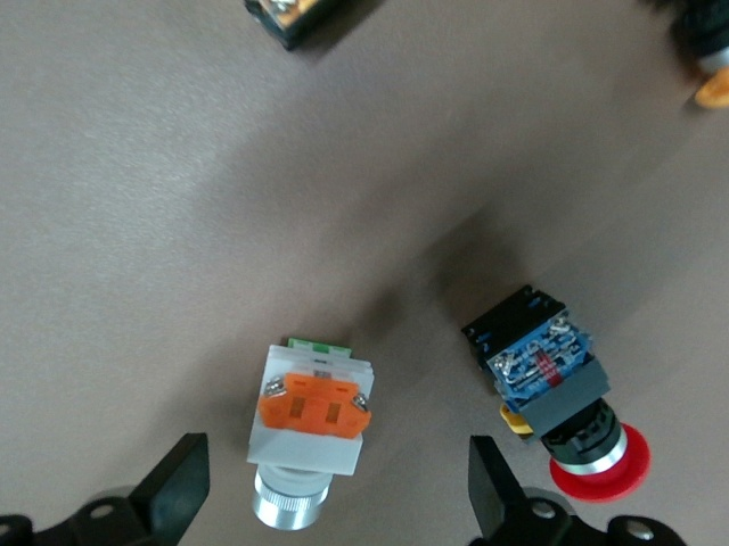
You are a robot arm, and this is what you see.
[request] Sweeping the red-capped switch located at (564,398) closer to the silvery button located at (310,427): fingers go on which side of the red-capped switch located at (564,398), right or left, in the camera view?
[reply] right
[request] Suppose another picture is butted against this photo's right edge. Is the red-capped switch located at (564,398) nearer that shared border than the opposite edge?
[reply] yes
